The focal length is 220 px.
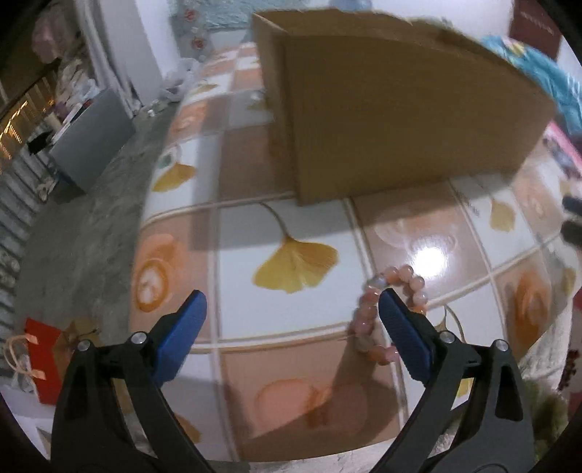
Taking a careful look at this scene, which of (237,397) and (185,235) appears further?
(185,235)

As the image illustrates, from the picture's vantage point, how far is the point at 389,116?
95mm

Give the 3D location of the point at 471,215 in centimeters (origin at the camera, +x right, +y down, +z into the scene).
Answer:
(14.7, -1.3, 14.0)

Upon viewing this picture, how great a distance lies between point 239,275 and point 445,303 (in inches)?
5.22

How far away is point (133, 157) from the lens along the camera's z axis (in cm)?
97.1

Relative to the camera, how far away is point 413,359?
0.066 m

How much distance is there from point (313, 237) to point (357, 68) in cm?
10.1

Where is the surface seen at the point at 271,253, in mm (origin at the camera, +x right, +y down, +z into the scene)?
(-13, 14, 139)

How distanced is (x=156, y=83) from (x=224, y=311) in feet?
6.042

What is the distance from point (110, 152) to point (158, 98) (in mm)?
617

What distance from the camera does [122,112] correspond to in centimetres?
95.1

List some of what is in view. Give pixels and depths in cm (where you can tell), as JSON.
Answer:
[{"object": "pink bead bracelet", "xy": [394, 287]}, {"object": "red bag", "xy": [40, 364]}, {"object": "cardboard box", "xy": [400, 110], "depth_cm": 9.1}, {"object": "grey box", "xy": [90, 141]}]

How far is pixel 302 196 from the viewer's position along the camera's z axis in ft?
0.470

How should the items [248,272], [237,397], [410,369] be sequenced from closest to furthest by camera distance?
1. [410,369]
2. [237,397]
3. [248,272]

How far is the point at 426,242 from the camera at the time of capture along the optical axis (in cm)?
13.4

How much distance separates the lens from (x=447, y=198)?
0.149 metres

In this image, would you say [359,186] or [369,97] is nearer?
[369,97]

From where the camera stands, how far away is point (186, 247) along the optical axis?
143 millimetres
